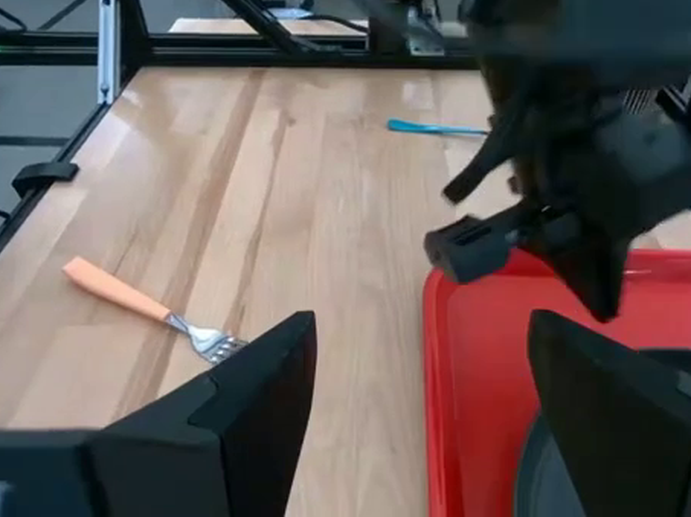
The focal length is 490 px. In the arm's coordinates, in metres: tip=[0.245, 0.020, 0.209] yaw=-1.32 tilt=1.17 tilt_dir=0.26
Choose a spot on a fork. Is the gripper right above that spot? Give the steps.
Fork: at (215, 346)
Spot straight below the gripper: below the picture
Gap right in the picture ~ -0.125 m
Gap up in the picture ~ 0.139 m
Picture right, in the arm's axes = (cos(yaw), sin(yaw)) = (cos(-1.32), sin(-1.32)) = (0.248, -0.969)
Picture up, in the arm's axes = (-sin(yaw), cos(yaw)) = (0.969, 0.248)
Move = gap right * picture right + gap up * picture up = -0.125 * (0.248, -0.969) + 0.139 * (0.969, 0.248) = (0.104, 0.156) m
Target = tip + move = (0.245, 0.020) + (0.104, 0.156) = (0.349, 0.176) m
Distance to move = sqrt(0.104**2 + 0.156**2) = 0.187 m
Lined up (within 0.02 m)? 0.187 >= 0.02, so no
